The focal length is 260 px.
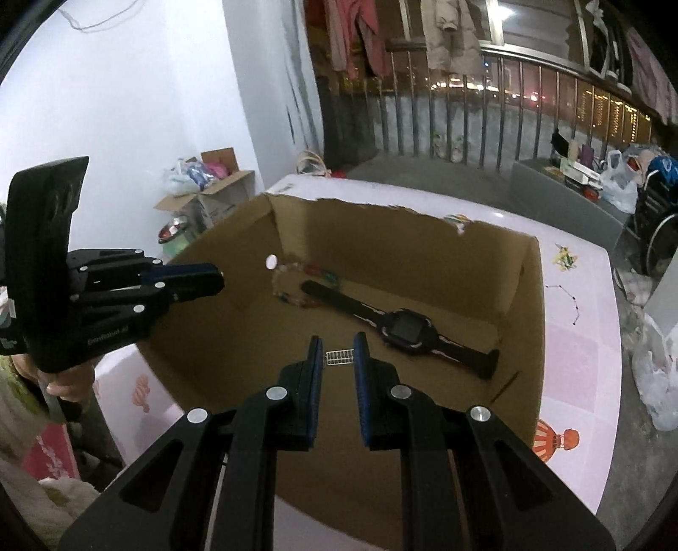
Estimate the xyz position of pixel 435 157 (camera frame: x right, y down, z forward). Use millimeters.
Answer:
(855, -1067, 1967)

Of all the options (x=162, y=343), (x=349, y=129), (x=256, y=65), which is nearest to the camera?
(x=162, y=343)

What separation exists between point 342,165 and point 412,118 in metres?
0.77

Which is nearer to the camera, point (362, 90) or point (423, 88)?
point (423, 88)

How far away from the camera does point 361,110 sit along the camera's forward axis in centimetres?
202.3

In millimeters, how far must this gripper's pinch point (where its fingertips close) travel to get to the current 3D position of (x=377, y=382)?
45

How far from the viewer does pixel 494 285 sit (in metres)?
0.21

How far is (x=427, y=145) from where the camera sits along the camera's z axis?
6.346 feet

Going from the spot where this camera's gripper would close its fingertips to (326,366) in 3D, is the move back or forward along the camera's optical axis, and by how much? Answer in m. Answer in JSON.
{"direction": "forward", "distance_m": 0.116}

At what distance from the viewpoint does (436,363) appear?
0.740ft

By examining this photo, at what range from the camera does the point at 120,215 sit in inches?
42.26

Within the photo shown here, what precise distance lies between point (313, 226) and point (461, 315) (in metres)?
0.19

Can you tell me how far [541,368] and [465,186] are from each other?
1.78 meters

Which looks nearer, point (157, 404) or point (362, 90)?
point (157, 404)

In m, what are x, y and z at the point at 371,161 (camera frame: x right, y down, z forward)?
(0.294, -1.023, 2.060)

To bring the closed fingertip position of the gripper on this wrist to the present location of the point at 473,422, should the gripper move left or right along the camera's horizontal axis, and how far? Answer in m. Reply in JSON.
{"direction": "right", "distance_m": 0.039}

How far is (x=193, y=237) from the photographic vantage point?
1170 mm

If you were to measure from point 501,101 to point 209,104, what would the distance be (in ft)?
6.49

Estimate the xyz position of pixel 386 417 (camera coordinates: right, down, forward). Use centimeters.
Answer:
(1.5, 4.2, 7.1)

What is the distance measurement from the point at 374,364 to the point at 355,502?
0.479 ft

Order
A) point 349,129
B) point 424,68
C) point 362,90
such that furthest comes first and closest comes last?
point 349,129
point 362,90
point 424,68

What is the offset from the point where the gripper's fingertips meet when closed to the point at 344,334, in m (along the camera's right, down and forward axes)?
(0.007, 0.019, 0.139)

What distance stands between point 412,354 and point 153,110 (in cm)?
170.6

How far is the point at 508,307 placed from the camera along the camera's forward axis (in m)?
0.21

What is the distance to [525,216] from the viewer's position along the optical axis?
87.1 centimetres

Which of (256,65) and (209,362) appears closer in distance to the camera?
(209,362)

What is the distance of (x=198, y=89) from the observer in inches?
38.53
